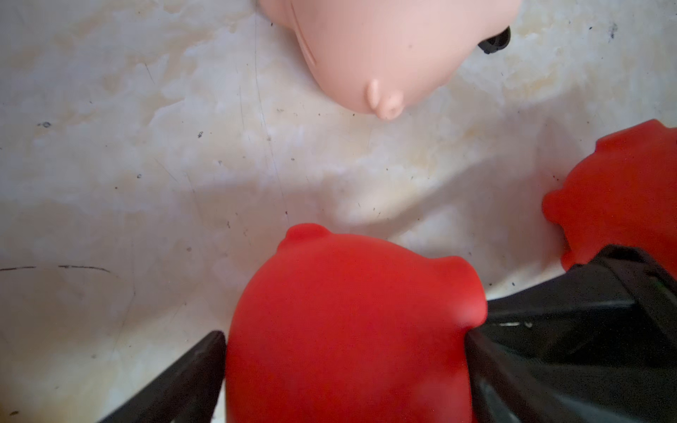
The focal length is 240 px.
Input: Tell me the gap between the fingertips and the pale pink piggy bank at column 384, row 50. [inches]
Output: 4.6 in.
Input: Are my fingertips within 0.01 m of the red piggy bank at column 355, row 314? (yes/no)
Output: No.
